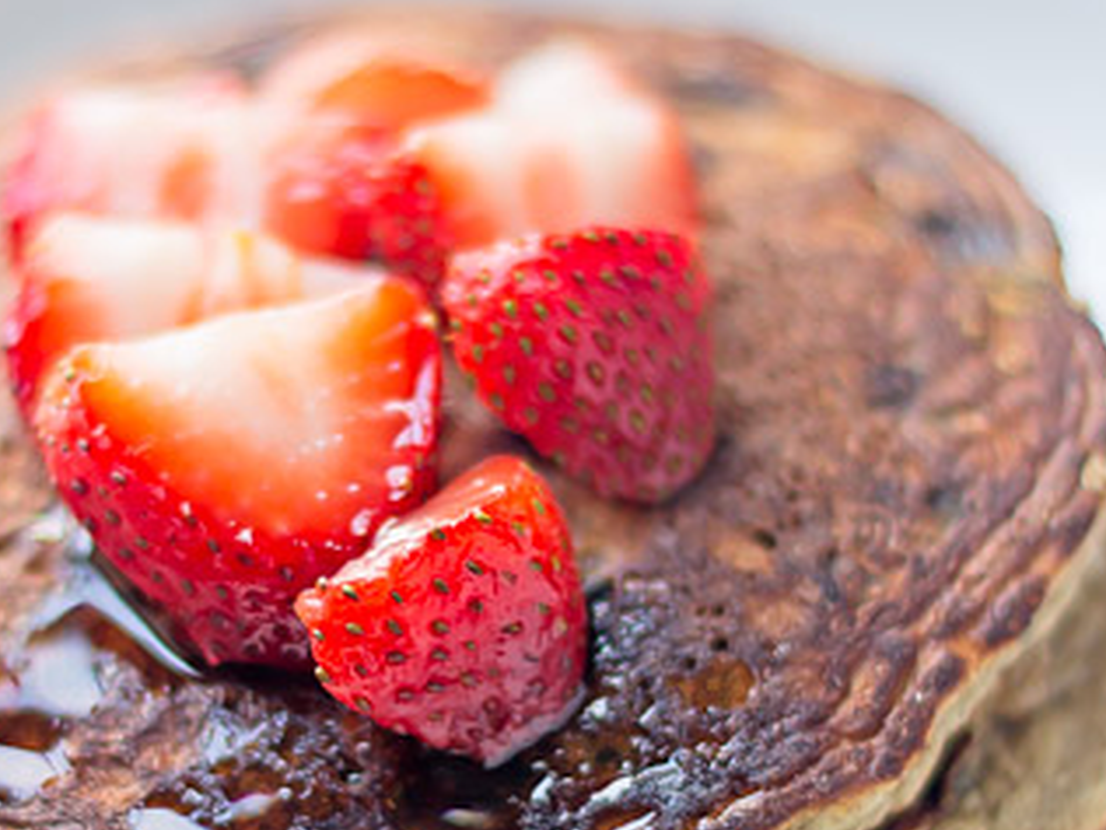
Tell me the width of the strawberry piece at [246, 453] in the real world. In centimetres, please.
around 3.1cm
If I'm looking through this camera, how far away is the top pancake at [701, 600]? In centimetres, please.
around 37.0cm
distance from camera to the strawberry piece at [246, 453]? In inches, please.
around 14.2in
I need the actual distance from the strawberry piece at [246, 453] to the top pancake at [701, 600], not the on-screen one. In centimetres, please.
around 4.4cm
